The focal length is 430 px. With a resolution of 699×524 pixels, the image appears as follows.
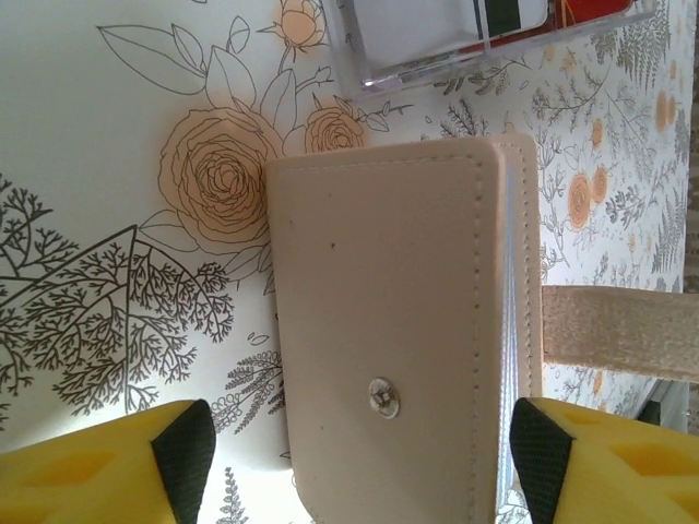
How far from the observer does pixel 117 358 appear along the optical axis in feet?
0.345

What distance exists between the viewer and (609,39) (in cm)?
30.9

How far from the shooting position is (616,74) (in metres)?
0.323

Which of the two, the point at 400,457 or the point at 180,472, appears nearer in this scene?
the point at 180,472

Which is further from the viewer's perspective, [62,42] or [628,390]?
[628,390]

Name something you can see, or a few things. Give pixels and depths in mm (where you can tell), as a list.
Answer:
- clear plastic box (371, 66)
- tan strap (623, 332): 101 mm
- card holder (382, 306): 96 mm

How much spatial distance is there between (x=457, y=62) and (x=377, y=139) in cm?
3.8

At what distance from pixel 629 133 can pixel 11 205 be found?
41.9 centimetres

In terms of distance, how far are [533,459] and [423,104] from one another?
0.457 feet

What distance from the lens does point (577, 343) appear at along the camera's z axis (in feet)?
0.352

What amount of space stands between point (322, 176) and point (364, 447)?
0.070 meters

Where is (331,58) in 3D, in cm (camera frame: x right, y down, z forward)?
(-0.7, -6.8, 14.1)

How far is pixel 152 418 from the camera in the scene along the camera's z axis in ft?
0.261

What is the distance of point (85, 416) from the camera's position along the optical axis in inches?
4.00

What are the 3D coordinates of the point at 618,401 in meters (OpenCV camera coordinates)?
(0.254, 0.133, 0.403)

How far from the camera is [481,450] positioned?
0.271 ft

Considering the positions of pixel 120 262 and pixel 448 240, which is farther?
pixel 120 262

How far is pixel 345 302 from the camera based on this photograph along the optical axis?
0.105 meters
